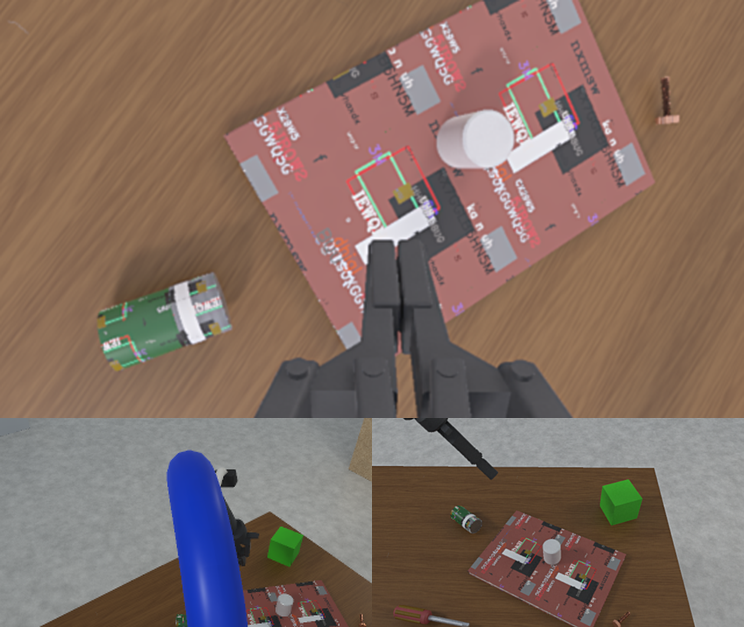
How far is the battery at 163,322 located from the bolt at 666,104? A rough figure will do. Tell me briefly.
roughly 36 centimeters

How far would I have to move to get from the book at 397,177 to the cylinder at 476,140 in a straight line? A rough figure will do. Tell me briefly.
Close to 5 centimeters.

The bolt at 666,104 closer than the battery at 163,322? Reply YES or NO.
NO

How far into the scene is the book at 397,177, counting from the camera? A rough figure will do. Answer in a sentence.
I'd say 32 centimeters.

